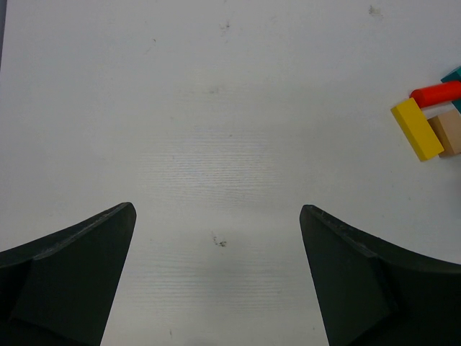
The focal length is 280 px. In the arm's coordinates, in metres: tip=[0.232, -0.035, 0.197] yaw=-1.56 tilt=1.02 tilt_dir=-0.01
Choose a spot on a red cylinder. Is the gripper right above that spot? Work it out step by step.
Red cylinder: at (447, 91)
Going straight down, the gripper lands at: (218, 213)
Offset right in the image ≈ 0.270 m
Offset up in the image ≈ 0.144 m
Image right, in the arm's axes = (cos(yaw), sin(yaw)) = (cos(-1.56), sin(-1.56)) = (0.011, -1.000)
Image up, in the arm's axes = (-sin(yaw), cos(yaw)) = (1.000, 0.011)
Move = offset right × image right + offset up × image up = 0.270 × (0.011, -1.000) + 0.144 × (1.000, 0.011) = (0.147, -0.268) m
Target = tip + move = (0.232, -0.035) + (0.147, -0.268) = (0.379, -0.303) m
Length of the move = √(0.147² + (-0.268)²) = 0.306 m
Lined up (within 0.02 m)? 0.306 ≥ 0.02, so no
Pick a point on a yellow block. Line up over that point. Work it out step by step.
Yellow block: at (408, 115)
Going straight down, the gripper lands at: (218, 213)
Offset right in the image ≈ 0.228 m
Offset up in the image ≈ 0.119 m
Image right, in the arm's axes = (cos(yaw), sin(yaw)) = (cos(-1.56), sin(-1.56)) = (0.011, -1.000)
Image up, in the arm's axes = (-sin(yaw), cos(yaw)) = (1.000, 0.011)
Move = offset right × image right + offset up × image up = 0.228 × (0.011, -1.000) + 0.119 × (1.000, 0.011) = (0.122, -0.227) m
Target = tip + move = (0.232, -0.035) + (0.122, -0.227) = (0.354, -0.262) m
Length of the move = √(0.122² + (-0.227)²) = 0.258 m
Lined up before moving (within 0.02 m)? 0.258 ≥ 0.02, so no
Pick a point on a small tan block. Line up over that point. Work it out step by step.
Small tan block: at (445, 124)
Going straight down, the gripper lands at: (218, 213)
Offset right in the image ≈ 0.263 m
Offset up in the image ≈ 0.104 m
Image right, in the arm's axes = (cos(yaw), sin(yaw)) = (cos(-1.56), sin(-1.56)) = (0.011, -1.000)
Image up, in the arm's axes = (-sin(yaw), cos(yaw)) = (1.000, 0.011)
Move = offset right × image right + offset up × image up = 0.263 × (0.011, -1.000) + 0.104 × (1.000, 0.011) = (0.107, -0.262) m
Target = tip + move = (0.232, -0.035) + (0.107, -0.262) = (0.339, -0.297) m
Length of the move = √(0.107² + (-0.262)²) = 0.283 m
Lined up before moving (within 0.02 m)? 0.283 ≥ 0.02, so no
